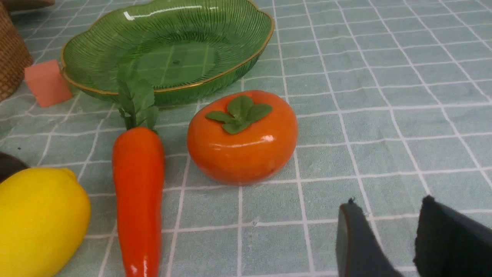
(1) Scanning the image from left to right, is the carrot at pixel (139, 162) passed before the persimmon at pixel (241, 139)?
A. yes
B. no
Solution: A. yes
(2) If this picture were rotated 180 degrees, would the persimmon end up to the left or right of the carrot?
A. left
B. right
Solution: A. left
